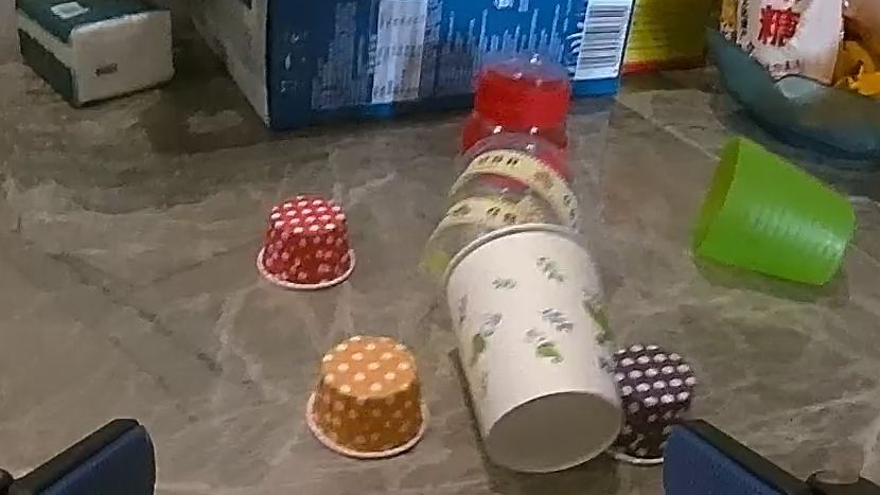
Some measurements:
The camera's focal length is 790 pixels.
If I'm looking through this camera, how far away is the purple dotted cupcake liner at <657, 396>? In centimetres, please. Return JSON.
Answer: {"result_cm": 29.8}
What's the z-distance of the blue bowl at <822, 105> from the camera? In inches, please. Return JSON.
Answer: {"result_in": 20.9}
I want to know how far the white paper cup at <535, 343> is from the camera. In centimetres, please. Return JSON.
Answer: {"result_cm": 28.1}
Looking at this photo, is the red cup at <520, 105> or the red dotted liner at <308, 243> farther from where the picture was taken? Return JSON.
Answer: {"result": "red cup"}
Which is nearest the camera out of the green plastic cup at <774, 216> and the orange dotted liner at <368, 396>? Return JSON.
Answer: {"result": "orange dotted liner"}
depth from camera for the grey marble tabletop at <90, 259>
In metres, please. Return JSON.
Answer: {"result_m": 0.393}
